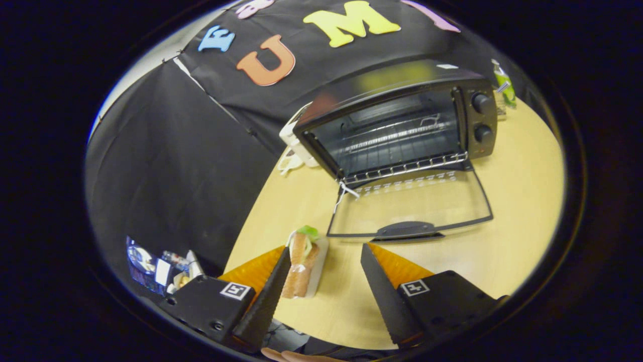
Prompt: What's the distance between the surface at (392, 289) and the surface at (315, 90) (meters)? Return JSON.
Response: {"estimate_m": 0.769}

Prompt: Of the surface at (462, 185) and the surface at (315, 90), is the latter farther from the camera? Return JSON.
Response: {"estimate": true}

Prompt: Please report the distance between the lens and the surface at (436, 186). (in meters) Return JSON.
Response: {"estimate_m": 0.241}

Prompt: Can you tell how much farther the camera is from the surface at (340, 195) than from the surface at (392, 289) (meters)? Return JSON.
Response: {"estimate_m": 0.273}

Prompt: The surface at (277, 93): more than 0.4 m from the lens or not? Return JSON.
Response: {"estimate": true}

